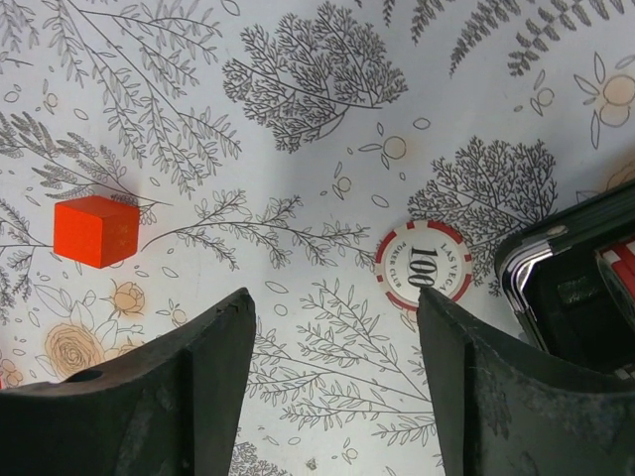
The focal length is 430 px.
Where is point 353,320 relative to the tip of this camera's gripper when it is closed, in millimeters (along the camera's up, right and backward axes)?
(-18, 10, -46)

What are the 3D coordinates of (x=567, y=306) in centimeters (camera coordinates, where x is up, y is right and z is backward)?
(-2.4, 8.5, -14.1)

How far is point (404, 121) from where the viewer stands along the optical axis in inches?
6.61

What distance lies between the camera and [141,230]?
8.41 inches

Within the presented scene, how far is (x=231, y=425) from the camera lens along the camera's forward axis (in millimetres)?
116

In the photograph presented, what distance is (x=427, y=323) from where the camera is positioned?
133 millimetres

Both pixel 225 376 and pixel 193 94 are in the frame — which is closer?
pixel 225 376

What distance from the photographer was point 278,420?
0.720 ft

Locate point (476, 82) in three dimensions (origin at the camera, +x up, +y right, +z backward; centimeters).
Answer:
(5.8, 6.0, -15.8)

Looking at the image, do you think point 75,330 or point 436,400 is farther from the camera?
point 75,330

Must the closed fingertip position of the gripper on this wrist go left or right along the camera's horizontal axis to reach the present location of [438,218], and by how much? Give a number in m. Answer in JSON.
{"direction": "right", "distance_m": 0.043}

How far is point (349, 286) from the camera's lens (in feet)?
0.627

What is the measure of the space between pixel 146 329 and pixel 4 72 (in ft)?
0.466

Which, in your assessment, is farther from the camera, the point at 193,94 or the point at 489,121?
the point at 193,94

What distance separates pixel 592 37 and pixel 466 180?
0.064 metres

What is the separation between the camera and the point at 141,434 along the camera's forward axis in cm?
6.5

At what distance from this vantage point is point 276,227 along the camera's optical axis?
0.194 metres

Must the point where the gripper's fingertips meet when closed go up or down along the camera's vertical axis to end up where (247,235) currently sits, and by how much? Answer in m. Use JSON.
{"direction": "up", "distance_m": 0.021}

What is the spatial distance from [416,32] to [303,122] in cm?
5.6

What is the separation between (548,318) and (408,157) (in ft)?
0.259

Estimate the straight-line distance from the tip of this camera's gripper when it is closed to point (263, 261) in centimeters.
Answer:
6.0

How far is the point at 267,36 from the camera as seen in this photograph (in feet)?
0.573

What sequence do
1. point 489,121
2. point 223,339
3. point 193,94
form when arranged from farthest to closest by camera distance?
point 193,94
point 489,121
point 223,339

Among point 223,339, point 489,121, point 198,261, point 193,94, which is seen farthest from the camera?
point 198,261

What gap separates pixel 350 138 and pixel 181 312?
0.122m

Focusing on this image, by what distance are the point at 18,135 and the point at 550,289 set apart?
0.249 meters

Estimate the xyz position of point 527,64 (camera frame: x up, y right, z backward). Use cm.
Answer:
(6.3, 7.6, -15.2)
